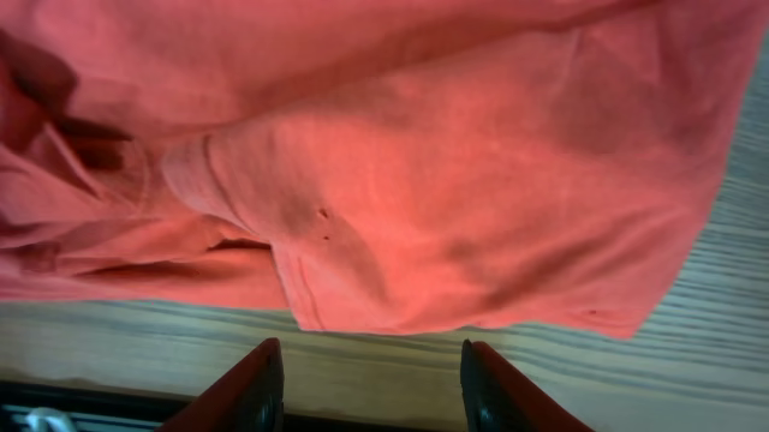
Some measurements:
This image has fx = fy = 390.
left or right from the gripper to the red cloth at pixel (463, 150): Right
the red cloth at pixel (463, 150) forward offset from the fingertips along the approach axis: 0.07 metres
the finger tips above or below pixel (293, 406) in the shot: Above
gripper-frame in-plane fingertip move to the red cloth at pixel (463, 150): Right: 0.03 metres; up: 0.03 metres
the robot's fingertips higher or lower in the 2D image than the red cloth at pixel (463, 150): Lower
